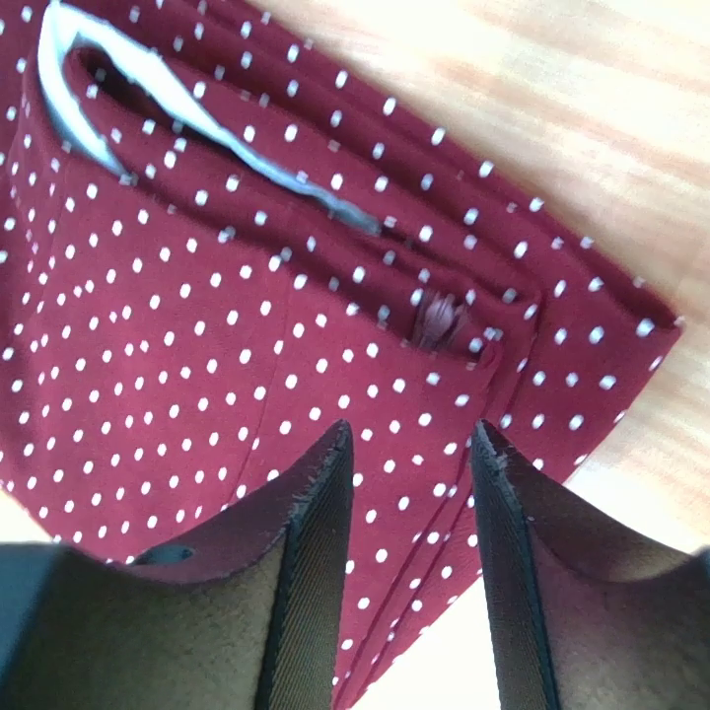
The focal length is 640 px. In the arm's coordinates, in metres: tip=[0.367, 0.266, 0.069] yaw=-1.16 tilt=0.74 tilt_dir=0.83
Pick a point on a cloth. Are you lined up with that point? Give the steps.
Cloth: at (177, 314)
Where the gripper would land, going straight down: (464, 383)
Offset right in the picture ≈ -0.101 m
Offset up in the picture ≈ 0.016 m
Picture right, in the arm's axes = (cos(yaw), sin(yaw)) = (cos(-1.16), sin(-1.16)) = (0.399, -0.917)
Picture up, in the arm's axes = (-sin(yaw), cos(yaw)) = (0.917, 0.399)
Move = offset right * picture right + offset up * picture up = -0.101 * (0.399, -0.917) + 0.016 * (0.917, 0.399) = (-0.026, 0.099) m
Goal = tip + move = (0.367, 0.266) + (-0.026, 0.099) = (0.341, 0.365) m
Distance to move = sqrt((-0.026)^2 + 0.099^2) = 0.102 m
Lined up (within 0.02 m)? 0.102 >= 0.02, so no
